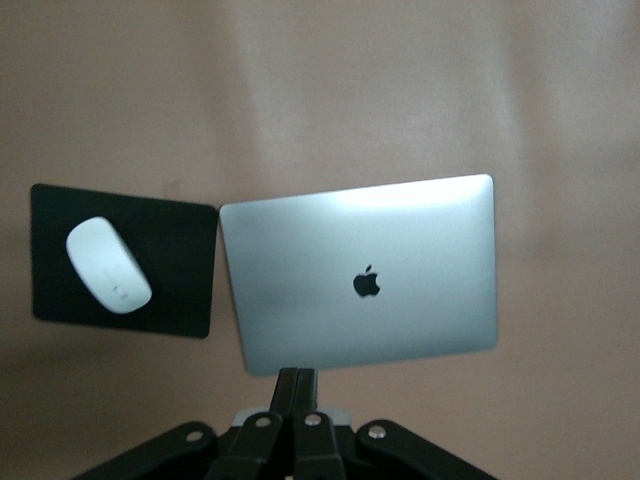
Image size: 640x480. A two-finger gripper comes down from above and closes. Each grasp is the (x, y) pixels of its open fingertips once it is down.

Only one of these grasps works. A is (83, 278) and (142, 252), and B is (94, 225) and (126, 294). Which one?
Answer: A

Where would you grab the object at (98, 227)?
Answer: [[81, 281], [142, 245]]

